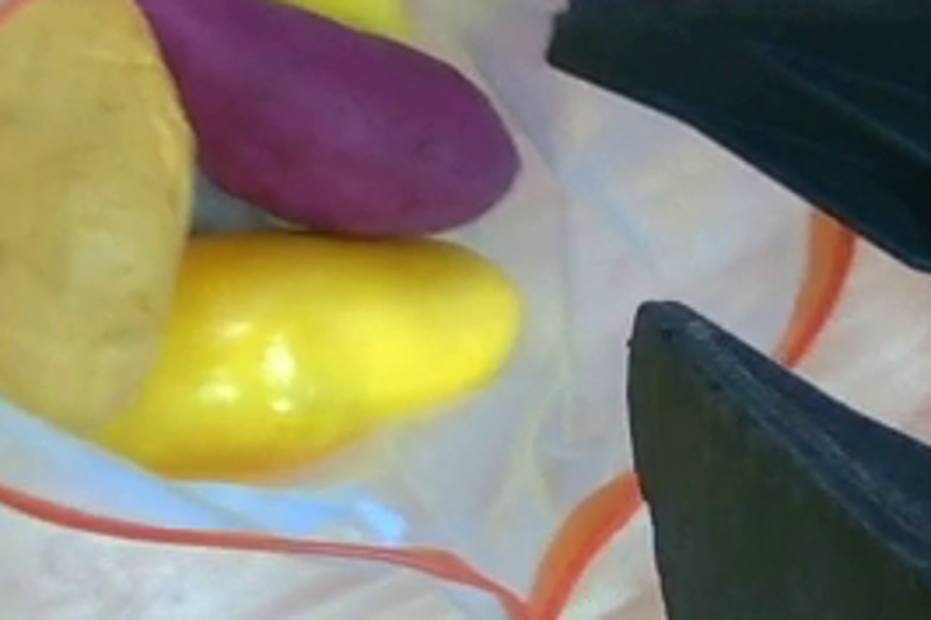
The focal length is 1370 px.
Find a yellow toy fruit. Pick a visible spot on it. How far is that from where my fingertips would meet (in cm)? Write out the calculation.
Where the fingertips would meet: at (291, 320), depth ≈ 14.9 cm
Yellow toy fruit: at (313, 345), depth ≈ 29.4 cm
Ahead = object depth − fingertip depth = 29.4 − 14.9 = 14.5 cm
Right of the fingertips ≈ 0.4 cm
Down from the fingertips ≈ 2.3 cm
Straight-line distance = √(ahead² + right² + down²) = √(14.5² + 0.4² + 2.3²) = 14.7 cm
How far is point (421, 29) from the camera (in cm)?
33.4
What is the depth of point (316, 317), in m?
0.30
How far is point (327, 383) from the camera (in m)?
0.29
